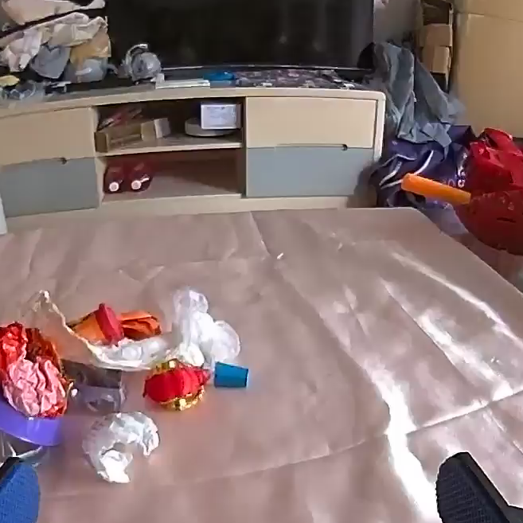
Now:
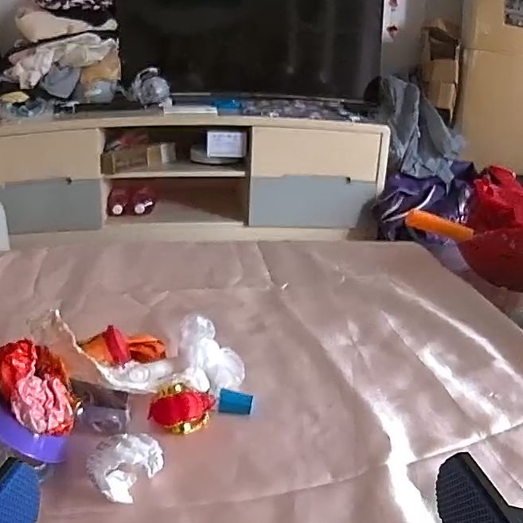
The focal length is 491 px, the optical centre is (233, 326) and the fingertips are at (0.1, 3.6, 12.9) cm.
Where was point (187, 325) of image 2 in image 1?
[179, 299]
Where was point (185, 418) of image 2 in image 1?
[180, 394]
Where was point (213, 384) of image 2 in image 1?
[208, 359]
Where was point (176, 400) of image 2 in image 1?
[170, 376]
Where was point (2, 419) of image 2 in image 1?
out of view
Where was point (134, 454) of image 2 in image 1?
[129, 433]
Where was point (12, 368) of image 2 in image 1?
[2, 352]
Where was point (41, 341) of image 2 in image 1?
[32, 324]
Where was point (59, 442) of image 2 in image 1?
[53, 425]
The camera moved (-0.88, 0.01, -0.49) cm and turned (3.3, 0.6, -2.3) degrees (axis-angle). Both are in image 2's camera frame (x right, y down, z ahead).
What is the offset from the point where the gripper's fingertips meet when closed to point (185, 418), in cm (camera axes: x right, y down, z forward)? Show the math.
Match in image 1: (180, 394)
Lens distortion: small
With the camera's turn undone = (180, 394) rotated by (-3.3, -0.6, 2.3) degrees = (171, 421)
Disparity in x = 171 - 185 = -14 px
Pixels from centre = 171 - 233 = -62 px
Depth = (focal length * move right - pixels from centre * move ahead) / disparity = (491 * (-0.88) - (-62) * (-0.49)) / (-14) = (-432.08 - 30.38) / (-14) = -462.46 / (-14) = 33.0 cm
Right of the camera = (x - centre x) * depth / focal length = (185 - 233) * 33.0 / 491 = -3.2 cm
Down from the camera = (y - centre y) * depth / focal length = (418 - 326) * 33.0 / 491 = 6.2 cm
Offset = (right, down, depth) - fingertips = (-3.2, 6.2, 33.0) - (0.1, 3.6, 12.9) = (-3.3, 2.6, 20.1) cm
Between the fingers? no
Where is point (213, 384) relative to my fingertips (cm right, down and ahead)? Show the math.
Match in image 1: (208, 359)
Lens distortion: small
With the camera's turn undone = (208, 359) rotated by (-3.3, -0.6, 2.3) degrees = (201, 386)
Disparity in x = 201 - 213 = -12 px
Pixels from centre = 201 - 233 = -32 px
Depth = (focal length * move right - pixels from centre * move ahead) / disparity = (491 * (-0.88) - (-32) * (-0.49)) / (-12) = (-432.08 - 15.68) / (-12) = -447.76 / (-12) = 37.3 cm
Right of the camera = (x - centre x) * depth / focal length = (213 - 233) * 37.3 / 491 = -1.5 cm
Down from the camera = (y - centre y) * depth / focal length = (384 - 326) * 37.3 / 491 = 4.4 cm
Offset = (right, down, depth) - fingertips = (-1.5, 4.4, 37.3) - (0.1, 3.6, 12.9) = (-1.6, 0.8, 24.4) cm
Between the fingers? no
